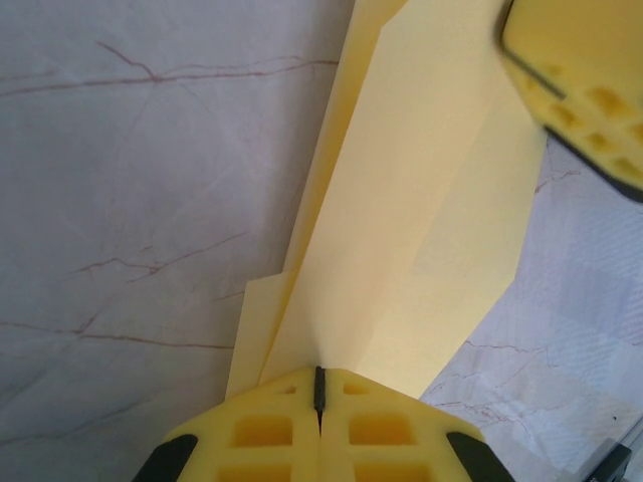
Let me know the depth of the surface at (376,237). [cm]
8.9cm.
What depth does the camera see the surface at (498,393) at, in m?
0.164m.
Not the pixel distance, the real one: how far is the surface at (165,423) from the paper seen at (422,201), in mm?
73mm.
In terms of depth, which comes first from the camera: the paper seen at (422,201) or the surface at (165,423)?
The surface at (165,423).
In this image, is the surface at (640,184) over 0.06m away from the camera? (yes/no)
Yes.
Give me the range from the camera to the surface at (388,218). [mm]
90mm.
